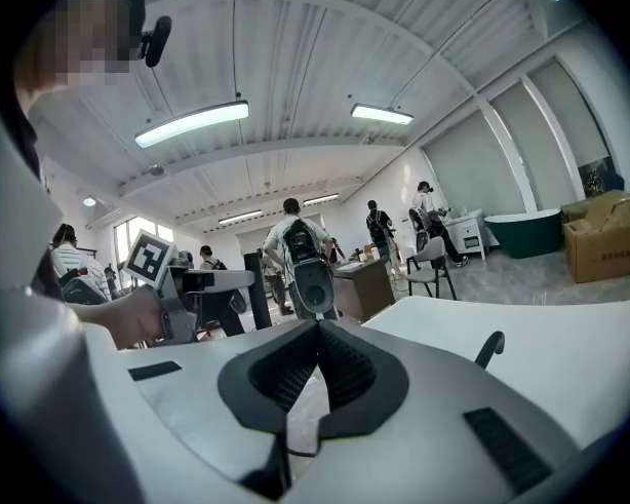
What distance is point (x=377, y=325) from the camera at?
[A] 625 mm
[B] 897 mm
[B] 897 mm
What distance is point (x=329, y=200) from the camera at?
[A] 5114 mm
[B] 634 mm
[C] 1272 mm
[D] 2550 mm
[A] 5114 mm
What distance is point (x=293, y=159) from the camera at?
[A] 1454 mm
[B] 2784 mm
[B] 2784 mm
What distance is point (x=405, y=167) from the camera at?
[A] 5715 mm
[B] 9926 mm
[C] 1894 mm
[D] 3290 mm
[D] 3290 mm
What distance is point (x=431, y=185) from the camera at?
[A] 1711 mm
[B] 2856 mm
[B] 2856 mm
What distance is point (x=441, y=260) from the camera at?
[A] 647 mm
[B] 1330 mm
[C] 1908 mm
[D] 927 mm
[B] 1330 mm
